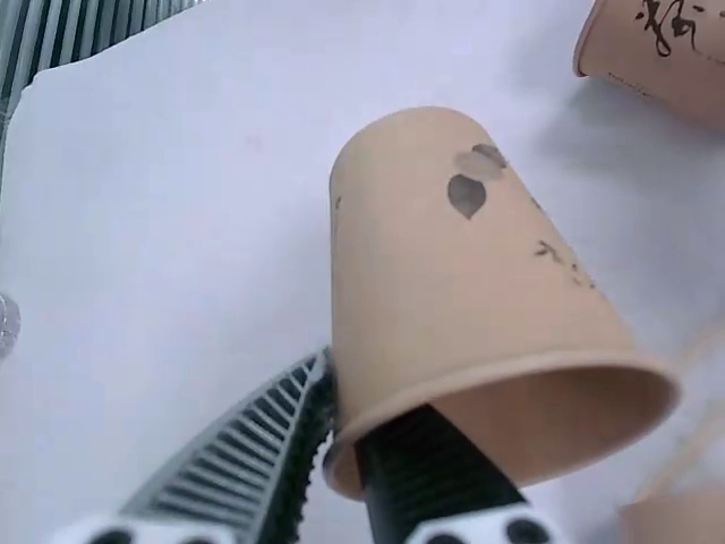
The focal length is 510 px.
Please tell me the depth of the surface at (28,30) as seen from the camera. About 23.0 in.
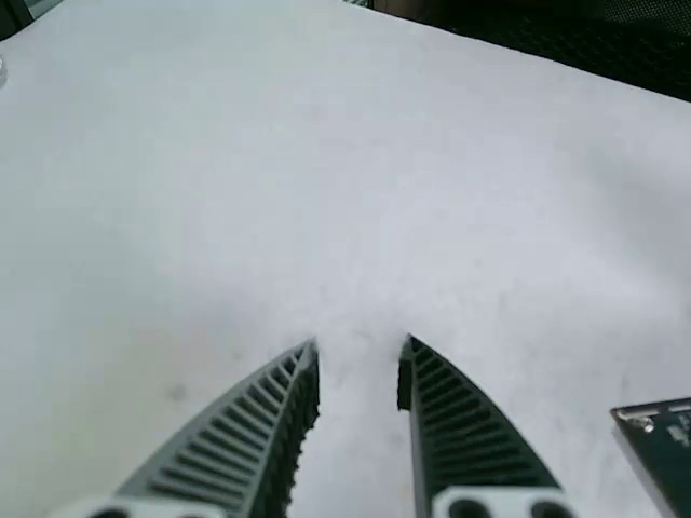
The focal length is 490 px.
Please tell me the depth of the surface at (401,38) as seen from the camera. About 16.6 in.
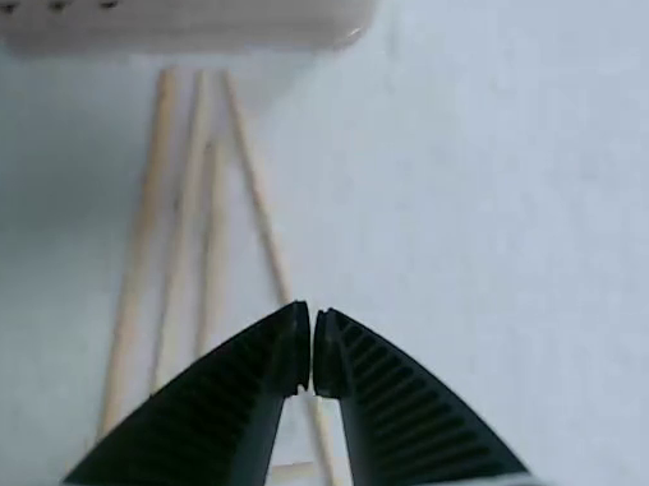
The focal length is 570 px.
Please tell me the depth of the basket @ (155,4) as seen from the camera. About 6.6 in.
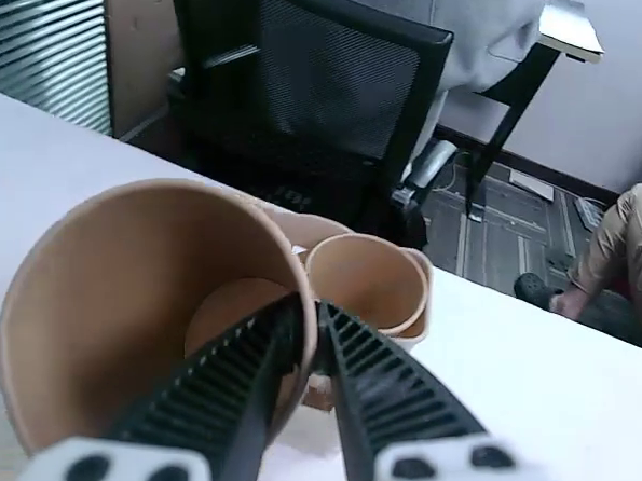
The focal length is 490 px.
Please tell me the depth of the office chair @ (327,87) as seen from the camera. About 28.4 in.
